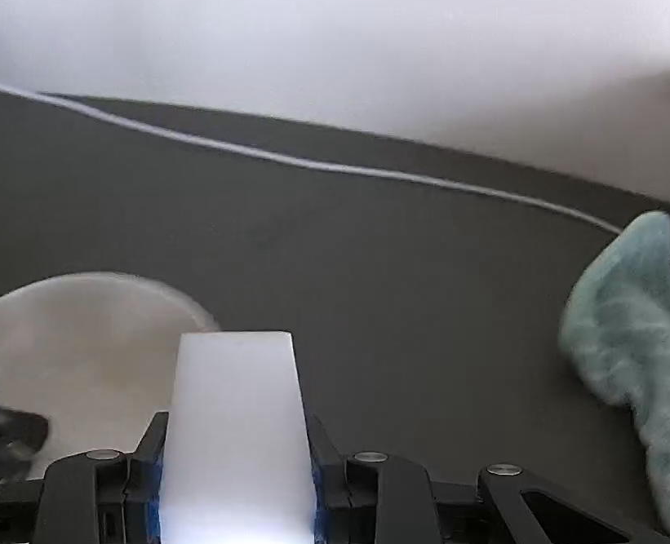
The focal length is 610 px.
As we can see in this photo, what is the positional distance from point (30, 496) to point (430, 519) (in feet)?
0.200

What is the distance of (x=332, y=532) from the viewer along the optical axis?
0.318 feet

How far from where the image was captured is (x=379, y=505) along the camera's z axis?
0.268 ft

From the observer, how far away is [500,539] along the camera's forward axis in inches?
3.02

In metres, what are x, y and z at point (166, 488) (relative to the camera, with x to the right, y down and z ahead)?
(-0.029, 0.038, 0.098)

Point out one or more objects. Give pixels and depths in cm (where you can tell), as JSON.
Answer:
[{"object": "white sponge block", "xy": [236, 432], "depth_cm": 11.1}, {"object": "white cable", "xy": [313, 163]}]

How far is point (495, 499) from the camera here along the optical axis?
0.082m

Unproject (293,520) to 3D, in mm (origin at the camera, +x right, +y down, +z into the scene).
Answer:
(-6, 43, 98)

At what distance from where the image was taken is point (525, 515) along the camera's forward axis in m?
0.077

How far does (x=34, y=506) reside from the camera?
80 mm

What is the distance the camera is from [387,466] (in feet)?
0.312

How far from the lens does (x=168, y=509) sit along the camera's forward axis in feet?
0.314
